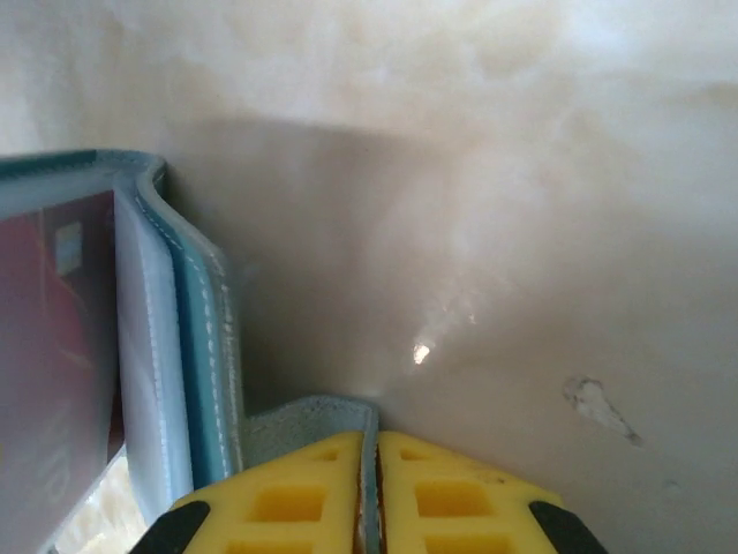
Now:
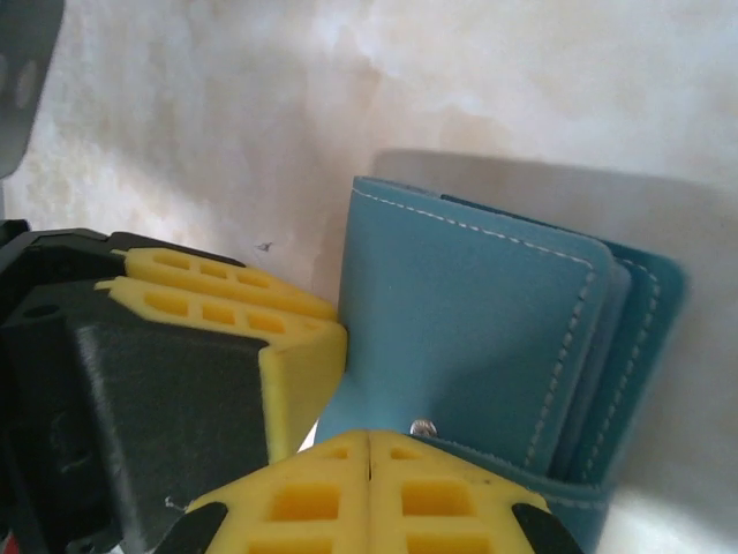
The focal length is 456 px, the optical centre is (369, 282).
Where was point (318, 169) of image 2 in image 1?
[90, 131]
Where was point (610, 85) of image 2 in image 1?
[280, 23]
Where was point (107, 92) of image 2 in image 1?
out of view
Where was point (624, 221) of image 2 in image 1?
[303, 154]
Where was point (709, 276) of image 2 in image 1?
[363, 199]
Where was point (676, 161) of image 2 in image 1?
[330, 91]
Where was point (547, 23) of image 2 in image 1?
out of view
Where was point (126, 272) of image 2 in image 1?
out of view
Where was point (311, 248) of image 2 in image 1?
hidden
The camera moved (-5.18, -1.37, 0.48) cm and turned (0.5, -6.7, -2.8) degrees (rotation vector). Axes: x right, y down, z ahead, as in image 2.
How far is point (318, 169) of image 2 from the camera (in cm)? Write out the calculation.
In image 1: (90, 131)
Lens distortion: small
Without the rotation = (90, 131) rotated by (-0.5, 6.7, 2.8) degrees = (166, 133)
Disparity in x = 166 - 318 = -152 px
Pixels from centre = 166 - 369 = -203 px
Depth = (focal length * move right - pixels from centre * move ahead) / disparity = (456 * (-5.18) - (-203) * 0.48) / (-152) = (-2362.08 - (-97.44)) / (-152) = -2264.64 / (-152) = 14.9 cm
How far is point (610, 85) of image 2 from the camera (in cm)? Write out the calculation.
In image 1: (280, 23)
Lens distortion: small
Without the rotation = (280, 23) rotated by (-0.5, 6.7, 2.8) degrees = (347, 29)
Disparity in x = 347 - 610 = -263 px
Pixels from centre = 347 - 369 = -22 px
Depth = (focal length * move right - pixels from centre * move ahead) / disparity = (456 * (-5.18) - (-22) * 0.48) / (-263) = (-2362.08 - (-10.56)) / (-263) = -2351.52 / (-263) = 8.9 cm
